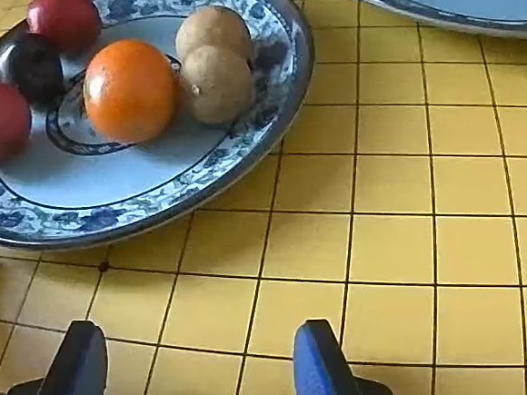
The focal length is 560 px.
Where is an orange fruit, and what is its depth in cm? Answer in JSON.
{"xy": [128, 79], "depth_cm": 16.8}
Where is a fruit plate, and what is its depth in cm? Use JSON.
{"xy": [77, 190], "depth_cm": 18.1}
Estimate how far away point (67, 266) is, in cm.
16.8
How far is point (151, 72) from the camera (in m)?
0.168
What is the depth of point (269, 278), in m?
0.149
